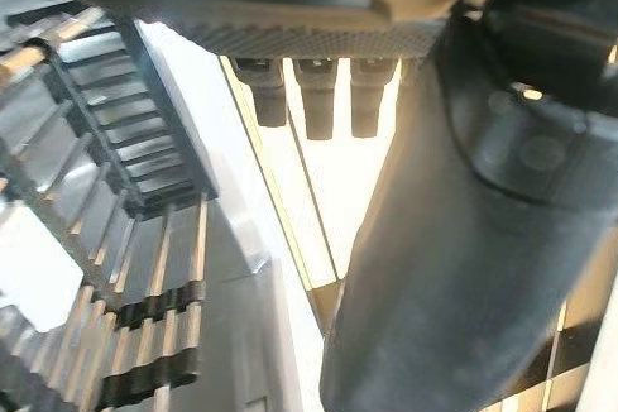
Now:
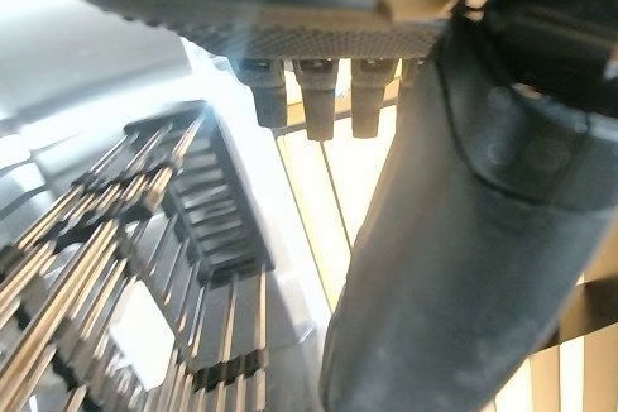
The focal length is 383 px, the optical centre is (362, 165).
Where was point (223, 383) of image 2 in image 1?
[150, 320]
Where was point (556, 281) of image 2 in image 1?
on the gripper
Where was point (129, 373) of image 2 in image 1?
[12, 314]
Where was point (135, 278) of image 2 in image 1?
[20, 203]
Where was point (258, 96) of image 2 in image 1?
on the gripper
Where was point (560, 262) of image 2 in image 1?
on the gripper
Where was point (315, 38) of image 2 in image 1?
on the gripper
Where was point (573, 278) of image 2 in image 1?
on the gripper
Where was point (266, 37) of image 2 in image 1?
on the gripper
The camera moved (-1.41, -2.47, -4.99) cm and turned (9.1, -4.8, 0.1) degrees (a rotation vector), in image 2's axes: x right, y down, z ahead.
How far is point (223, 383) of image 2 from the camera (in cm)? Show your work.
In image 1: (150, 320)
Lens distortion: small
With the camera's turn undone = (150, 320) rotated by (-9.1, 4.8, -0.1) degrees = (176, 388)
Parallax in x = 176 − 223 = -47 px
Pixels from centre = 176 − 362 = -186 px
Depth = (focal length × move right − pixels from centre × move ahead) ÷ parallax = (383 × (-1.41) − (-186) × (-4.99)) ÷ (-47) = (-540.03 − 928.14) ÷ (-47) = -1468.17 ÷ (-47) = 31.2 cm
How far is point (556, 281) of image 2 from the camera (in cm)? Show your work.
In image 1: it moves with the camera, so can't triangulate
Estimated depth ≈ 5.6 cm
